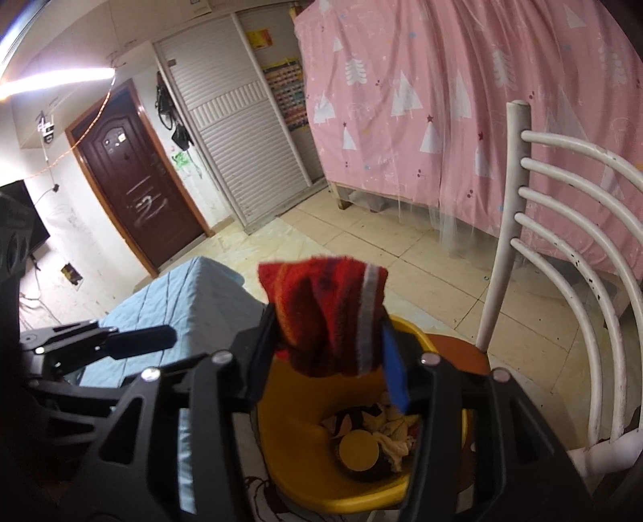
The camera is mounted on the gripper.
The depth of the red cloth at (x=326, y=301) is 0.102 m.
The distance from the camera to the yellow plastic bin at (x=295, y=445) is 0.251 m.
The red cloth at (x=326, y=301) measures 0.046 m across.
